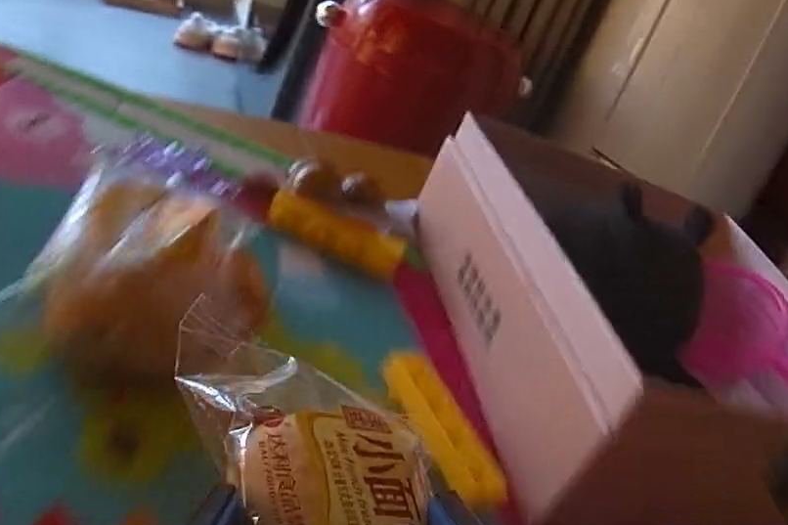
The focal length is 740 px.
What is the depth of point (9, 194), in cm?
27.6
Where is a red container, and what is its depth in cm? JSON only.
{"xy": [404, 65], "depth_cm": 86.2}
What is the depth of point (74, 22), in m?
2.049
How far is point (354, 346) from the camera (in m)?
0.284
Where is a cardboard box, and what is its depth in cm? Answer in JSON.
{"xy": [604, 445], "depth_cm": 21.2}
